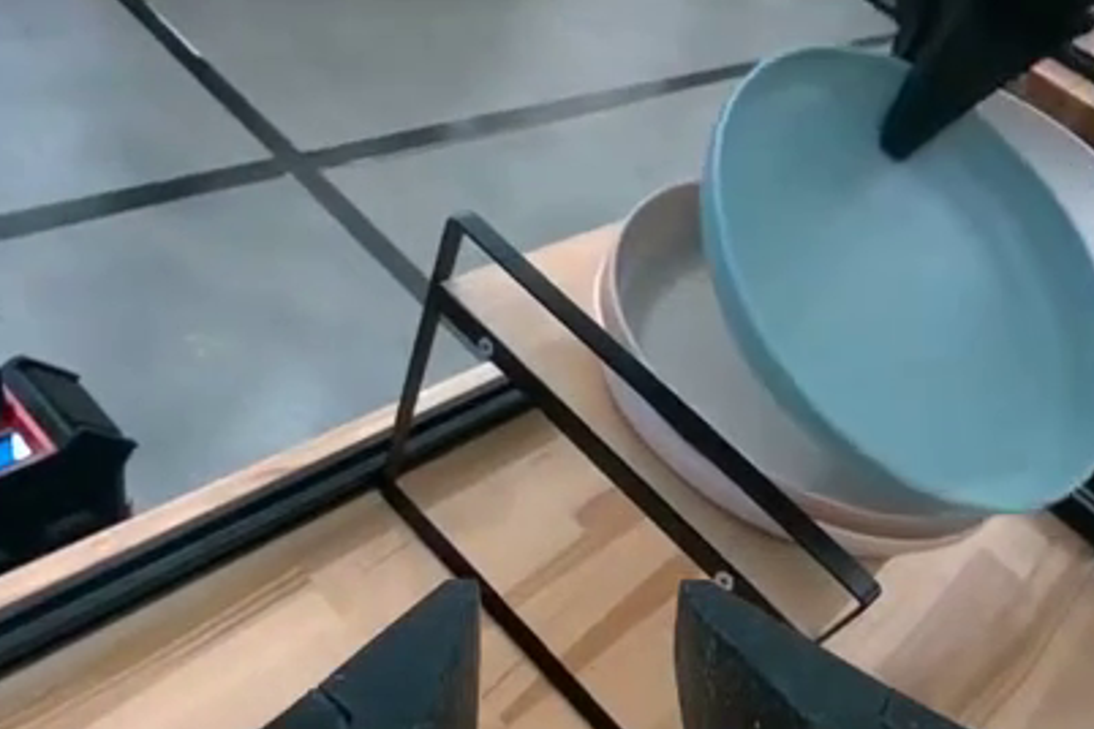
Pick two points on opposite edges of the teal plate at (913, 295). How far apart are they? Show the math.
True span ≈ 18.0 cm
Opposite edges: (749, 77), (1061, 493)
Span in the image = √((1061 - 749)² + (493 - 77)²) = 520 px
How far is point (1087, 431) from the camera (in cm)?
31.1
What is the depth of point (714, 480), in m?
0.303
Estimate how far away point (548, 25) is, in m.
3.193
